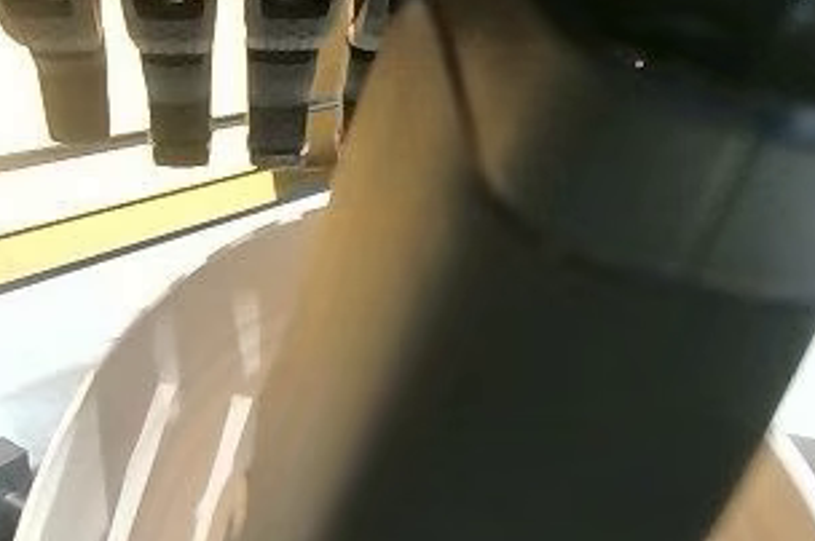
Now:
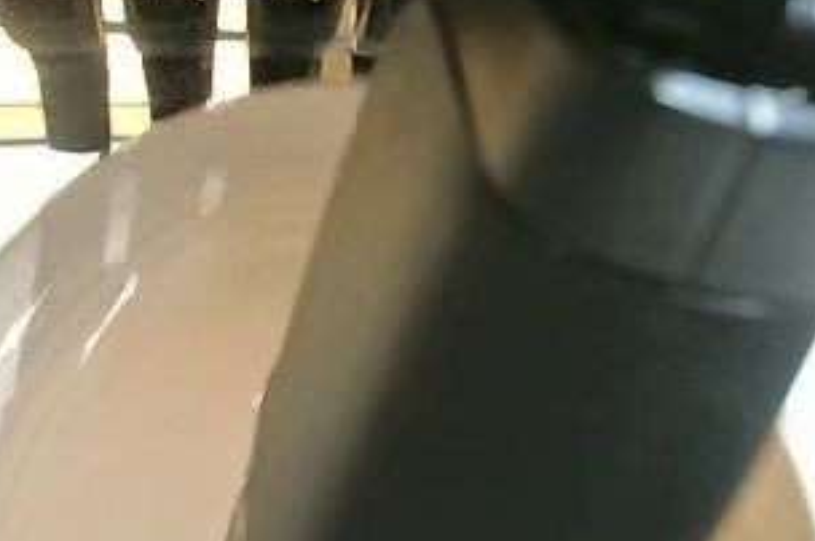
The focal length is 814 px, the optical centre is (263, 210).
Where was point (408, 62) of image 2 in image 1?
on the gripper
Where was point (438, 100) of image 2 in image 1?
on the gripper
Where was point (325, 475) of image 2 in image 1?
on the gripper
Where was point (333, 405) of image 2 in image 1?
on the gripper
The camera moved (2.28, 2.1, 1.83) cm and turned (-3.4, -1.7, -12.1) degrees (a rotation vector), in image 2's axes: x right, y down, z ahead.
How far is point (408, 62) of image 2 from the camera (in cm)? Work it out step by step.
Same point in image 1: it moves with the camera, so can't triangulate
Depth by eye ≈ 6.0 cm
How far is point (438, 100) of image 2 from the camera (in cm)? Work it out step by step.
Same point in image 1: it moves with the camera, so can't triangulate
Depth by eye ≈ 5.6 cm
